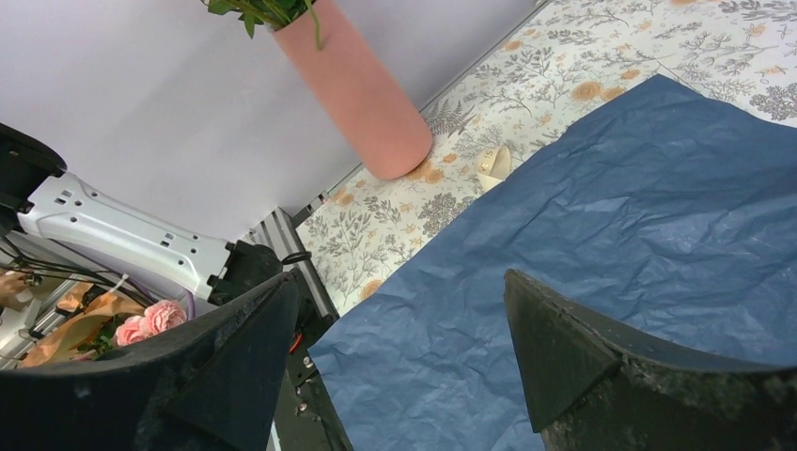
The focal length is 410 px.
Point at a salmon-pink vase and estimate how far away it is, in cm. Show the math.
Position in the image: (369, 107)
Endpoints: (327, 111), (386, 69)
Size in pixels = √((386 − 327)² + (111 − 69)²) = 72 px
Real size ≈ 10.4 cm
Depth = focal length × real size ÷ size in pixels = 410 × 10.4 ÷ 72 = 59.2 cm
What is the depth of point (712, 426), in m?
0.05
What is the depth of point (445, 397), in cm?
40.1
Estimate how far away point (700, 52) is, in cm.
49.6
